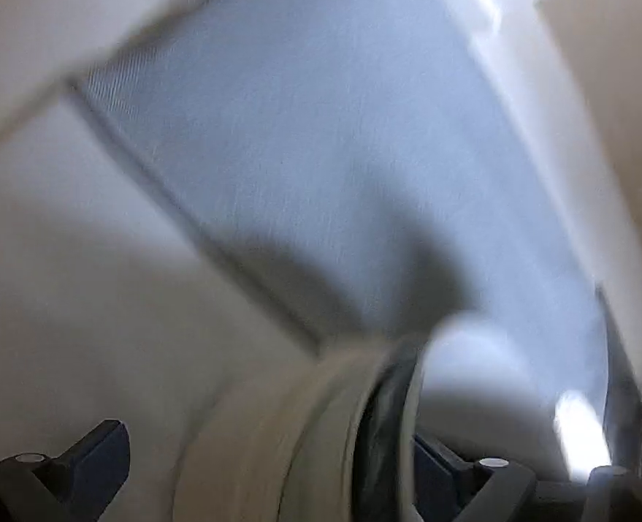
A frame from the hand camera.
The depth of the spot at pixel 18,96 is 6 in.
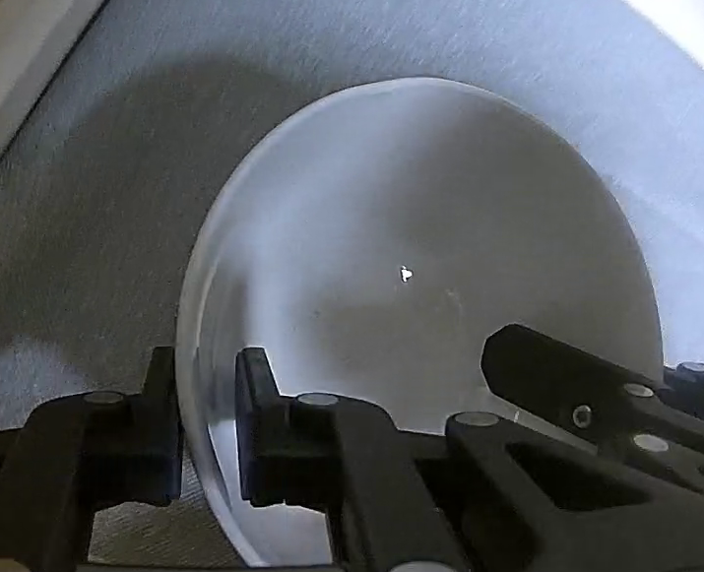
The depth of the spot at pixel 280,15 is 9 in.
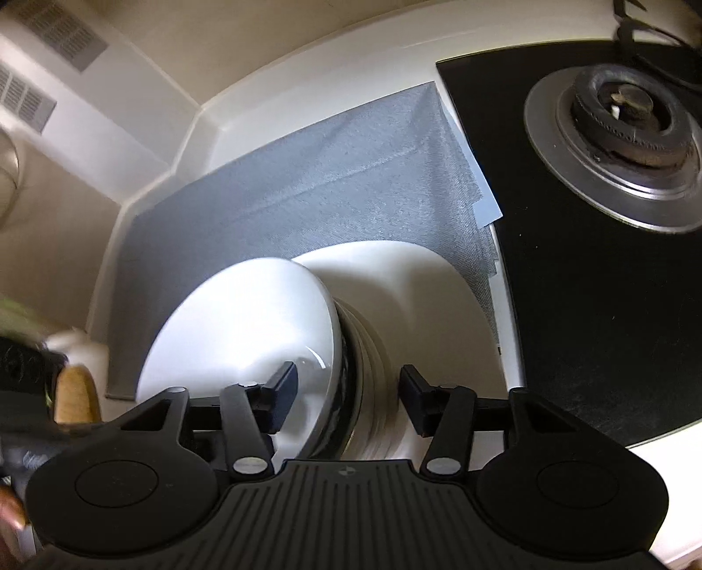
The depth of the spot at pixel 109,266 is 17 in.
